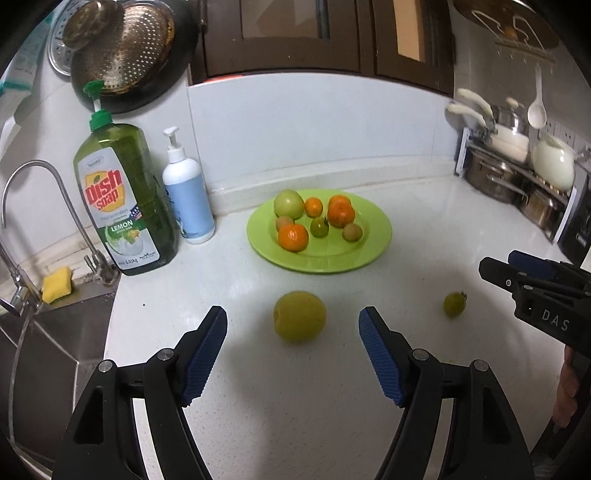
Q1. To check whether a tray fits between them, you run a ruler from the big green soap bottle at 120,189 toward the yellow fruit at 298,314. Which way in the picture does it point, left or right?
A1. right

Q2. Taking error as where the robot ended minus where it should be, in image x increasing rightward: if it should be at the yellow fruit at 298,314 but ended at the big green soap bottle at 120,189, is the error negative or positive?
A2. negative

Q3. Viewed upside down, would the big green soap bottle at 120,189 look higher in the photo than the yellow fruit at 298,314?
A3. no

